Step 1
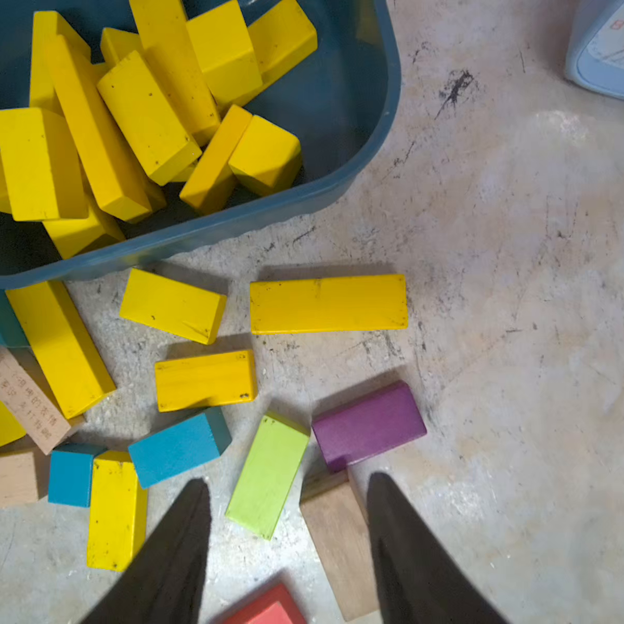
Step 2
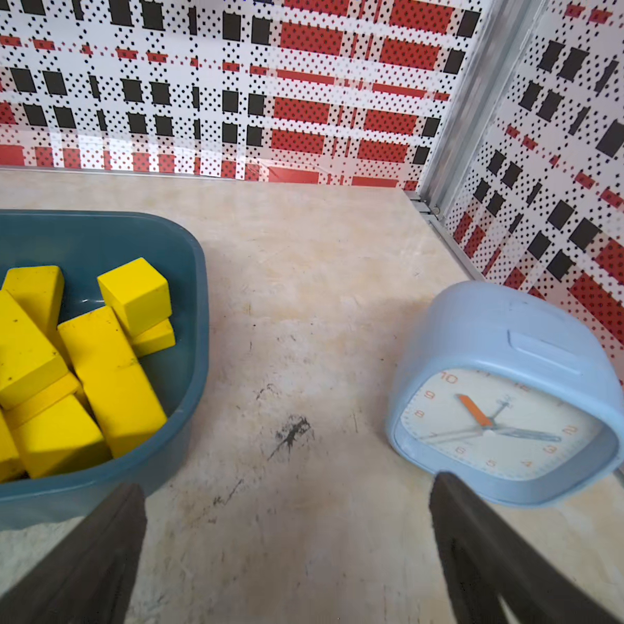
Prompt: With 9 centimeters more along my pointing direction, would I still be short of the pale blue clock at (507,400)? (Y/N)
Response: N.

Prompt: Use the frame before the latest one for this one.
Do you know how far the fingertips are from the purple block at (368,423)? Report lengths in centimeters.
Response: ~11.3 centimeters.

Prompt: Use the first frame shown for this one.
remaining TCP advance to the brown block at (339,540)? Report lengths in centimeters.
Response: ~4.9 centimeters.

